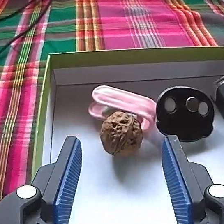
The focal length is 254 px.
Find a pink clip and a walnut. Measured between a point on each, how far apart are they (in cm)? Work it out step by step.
Pink clip: pixel (121, 100), depth: about 17.7 cm
Walnut: pixel (122, 138), depth: about 15.6 cm
Offset in the image plane: about 2.2 cm
Depth offset = 17.7 - 15.6 = 2.1 cm
Distance = sqrt(offset in the image plane^2 + depth offset^2) = sqrt(2.2^2 + 2.1^2) = 3.0 cm
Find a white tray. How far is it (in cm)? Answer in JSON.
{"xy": [162, 55], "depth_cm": 21.0}
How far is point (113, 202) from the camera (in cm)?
14.4
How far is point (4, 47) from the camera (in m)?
0.252
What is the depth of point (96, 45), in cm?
26.7
